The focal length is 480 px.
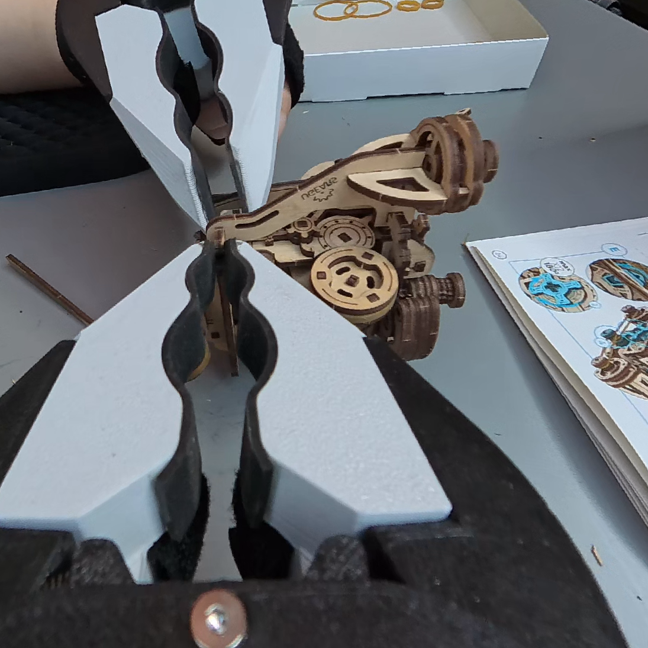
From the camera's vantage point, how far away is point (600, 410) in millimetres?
194

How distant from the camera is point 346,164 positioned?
14.3 centimetres

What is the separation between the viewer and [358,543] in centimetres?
6.5

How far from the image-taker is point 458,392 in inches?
8.15

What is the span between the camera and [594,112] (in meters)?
0.338

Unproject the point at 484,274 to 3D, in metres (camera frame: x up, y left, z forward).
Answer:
(0.025, -0.072, 0.244)

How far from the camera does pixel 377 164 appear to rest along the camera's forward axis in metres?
0.145

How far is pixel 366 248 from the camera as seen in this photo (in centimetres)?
15.5

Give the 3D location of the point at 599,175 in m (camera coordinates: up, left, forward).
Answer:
(0.085, -0.148, 0.298)

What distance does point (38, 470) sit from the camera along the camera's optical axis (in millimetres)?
65

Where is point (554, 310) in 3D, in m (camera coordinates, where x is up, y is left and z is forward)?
(0.008, -0.092, 0.225)

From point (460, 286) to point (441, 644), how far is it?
0.428 ft

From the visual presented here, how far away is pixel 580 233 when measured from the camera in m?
0.265
